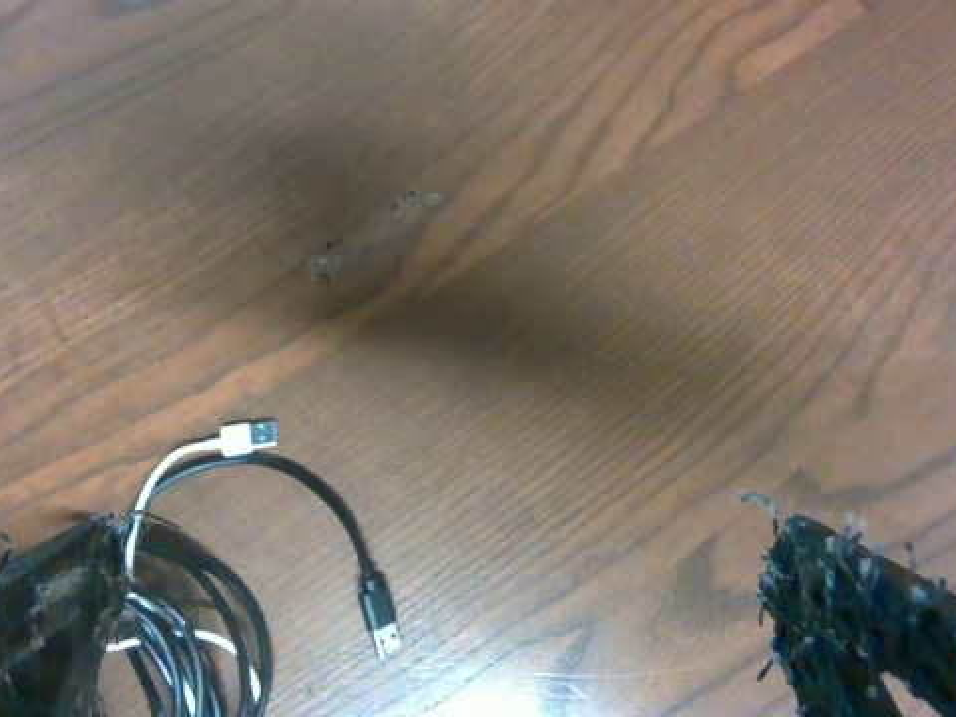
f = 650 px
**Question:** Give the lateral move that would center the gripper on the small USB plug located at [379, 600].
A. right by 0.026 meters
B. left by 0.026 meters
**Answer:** B

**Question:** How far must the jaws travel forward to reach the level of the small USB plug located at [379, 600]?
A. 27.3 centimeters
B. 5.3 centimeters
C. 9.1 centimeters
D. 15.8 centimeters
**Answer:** D

